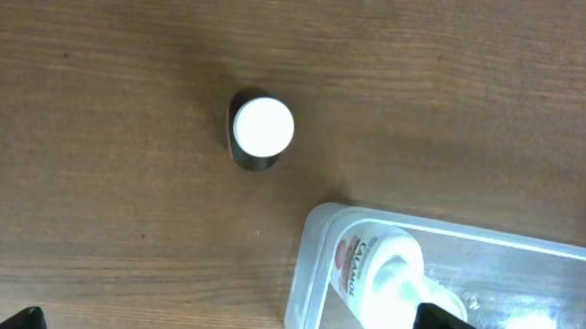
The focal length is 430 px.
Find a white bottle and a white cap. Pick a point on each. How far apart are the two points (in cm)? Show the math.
White bottle: at (381, 283), depth ≈ 23.0 cm
White cap: at (264, 121), depth ≈ 21.5 cm
Gap across the image ≈ 10.7 cm
Depth gap = 23.0 - 21.5 = 1.5 cm
Distance = √(gap across the image² + depth gap²) = √(10.7² + 1.5²) = 10.8 cm
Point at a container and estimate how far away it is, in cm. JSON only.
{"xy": [556, 296], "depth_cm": 34.9}
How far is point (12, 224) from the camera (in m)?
0.329
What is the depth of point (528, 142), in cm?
33.7
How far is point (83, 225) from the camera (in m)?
0.330
